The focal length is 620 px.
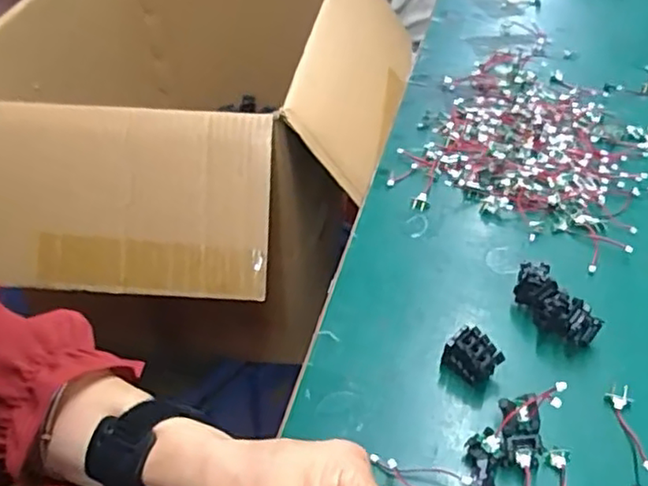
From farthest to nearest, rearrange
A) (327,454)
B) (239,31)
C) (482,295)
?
(239,31) > (482,295) > (327,454)

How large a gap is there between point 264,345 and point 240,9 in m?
0.562

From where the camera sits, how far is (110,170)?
60.5 centimetres

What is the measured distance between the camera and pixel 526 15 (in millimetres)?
742

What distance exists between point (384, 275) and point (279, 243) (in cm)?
25.7

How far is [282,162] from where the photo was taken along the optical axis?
62.1 centimetres

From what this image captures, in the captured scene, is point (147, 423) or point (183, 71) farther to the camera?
point (183, 71)

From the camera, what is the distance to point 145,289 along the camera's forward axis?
1.971 ft

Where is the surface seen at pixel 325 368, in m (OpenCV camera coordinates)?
(0.001, 0.080, 0.395)

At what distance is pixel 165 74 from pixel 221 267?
0.649m

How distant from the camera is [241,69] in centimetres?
110.3

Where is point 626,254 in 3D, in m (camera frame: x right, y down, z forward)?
(0.225, 0.009, 0.444)

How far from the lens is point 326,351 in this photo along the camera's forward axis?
1.328ft

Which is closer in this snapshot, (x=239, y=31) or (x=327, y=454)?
(x=327, y=454)

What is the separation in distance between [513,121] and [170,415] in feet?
1.310

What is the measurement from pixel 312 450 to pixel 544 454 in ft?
0.460

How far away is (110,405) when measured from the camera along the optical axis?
0.335 metres

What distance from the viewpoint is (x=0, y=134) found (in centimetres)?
61.5

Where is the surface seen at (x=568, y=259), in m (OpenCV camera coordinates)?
(0.183, 0.012, 0.449)

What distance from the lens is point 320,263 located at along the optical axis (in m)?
0.808

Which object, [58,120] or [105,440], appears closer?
[105,440]

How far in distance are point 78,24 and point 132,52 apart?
0.306ft

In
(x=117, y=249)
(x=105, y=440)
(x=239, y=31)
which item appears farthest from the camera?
(x=239, y=31)
